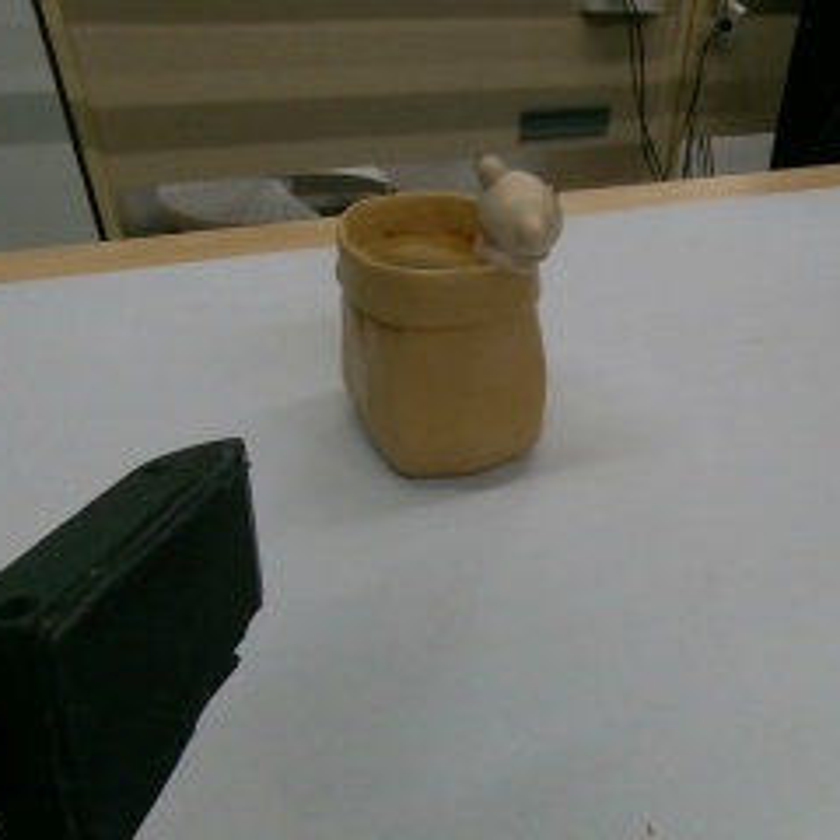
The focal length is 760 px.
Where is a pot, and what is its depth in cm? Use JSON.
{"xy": [446, 341], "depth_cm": 24.5}
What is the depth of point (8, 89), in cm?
111.7
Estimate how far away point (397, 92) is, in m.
1.40
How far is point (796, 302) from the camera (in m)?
0.41
